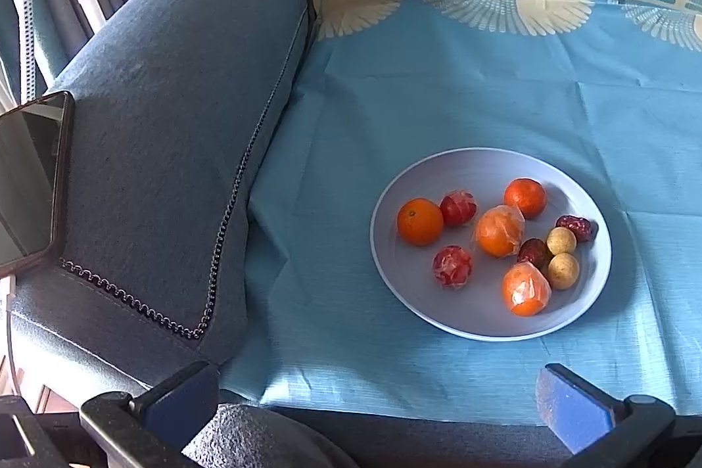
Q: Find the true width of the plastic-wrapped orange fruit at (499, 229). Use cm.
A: 4 centimetres
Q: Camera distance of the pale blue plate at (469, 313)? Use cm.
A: 35 centimetres
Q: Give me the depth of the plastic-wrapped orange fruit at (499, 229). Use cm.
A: 37 centimetres
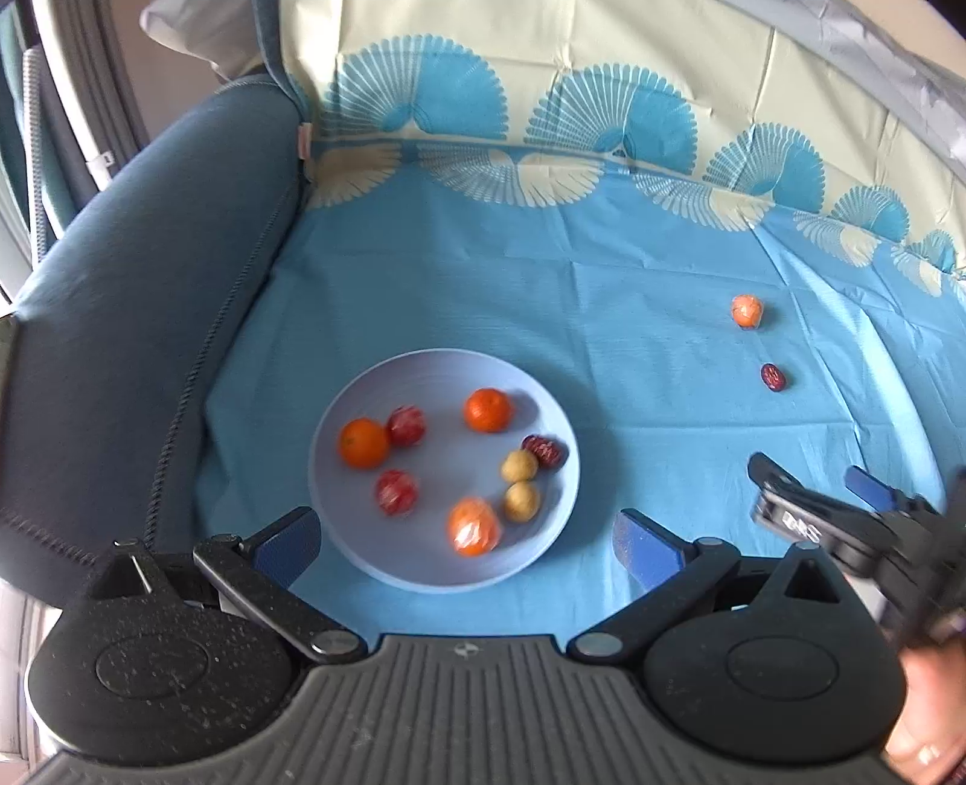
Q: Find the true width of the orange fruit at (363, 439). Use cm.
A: 4 centimetres
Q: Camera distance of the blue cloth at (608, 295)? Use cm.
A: 45 centimetres
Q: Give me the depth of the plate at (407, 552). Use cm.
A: 29 centimetres
